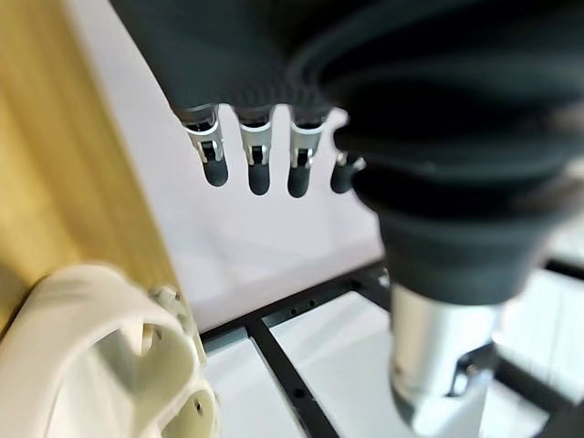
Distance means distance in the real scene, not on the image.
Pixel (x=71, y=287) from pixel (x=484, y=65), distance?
approximately 21.0cm

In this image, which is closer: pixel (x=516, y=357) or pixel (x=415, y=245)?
pixel (x=415, y=245)

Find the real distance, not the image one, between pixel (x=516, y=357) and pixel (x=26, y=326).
approximately 37.0cm

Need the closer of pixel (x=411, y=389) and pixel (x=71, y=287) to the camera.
pixel (x=411, y=389)

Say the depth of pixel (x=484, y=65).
approximately 3.9cm

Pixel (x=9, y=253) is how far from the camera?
approximately 17.4cm

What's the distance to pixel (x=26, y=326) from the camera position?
approximately 14.2cm

